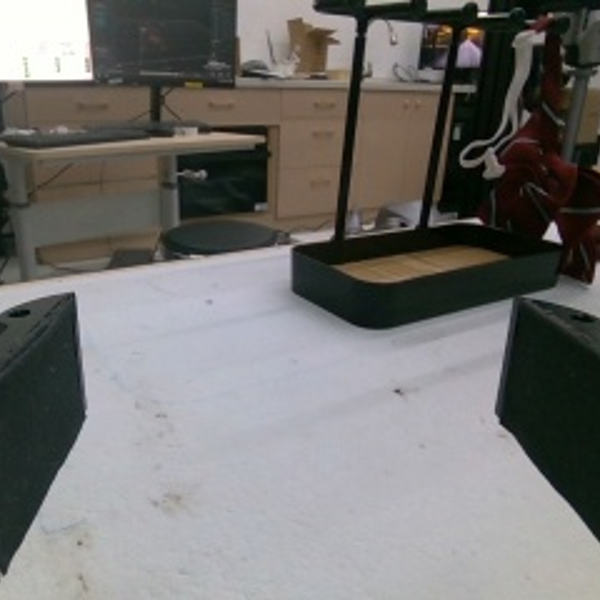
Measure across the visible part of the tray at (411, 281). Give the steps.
Actual size ≈ 19.5 cm
Opposite edges: (296, 292), (559, 256)
Size in the image = √((559 - 296)² + (292 - 256)²) = 265 px
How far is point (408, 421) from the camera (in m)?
0.237
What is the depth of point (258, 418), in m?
0.238
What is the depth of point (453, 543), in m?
0.172
